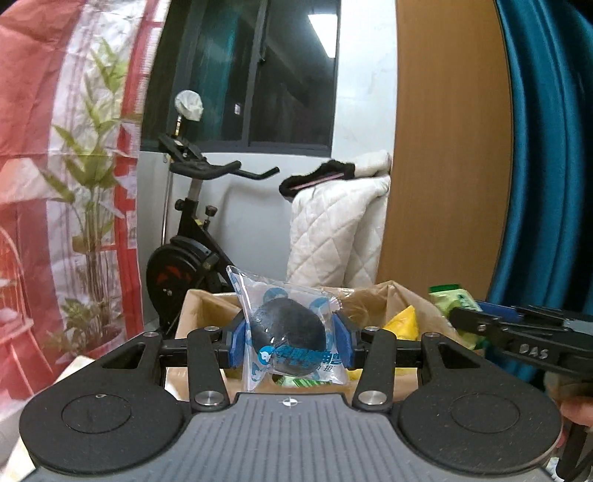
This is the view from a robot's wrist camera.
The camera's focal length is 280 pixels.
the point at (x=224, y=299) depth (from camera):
13.1 in
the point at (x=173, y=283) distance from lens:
47.4 in
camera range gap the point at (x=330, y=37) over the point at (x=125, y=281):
7.7 in
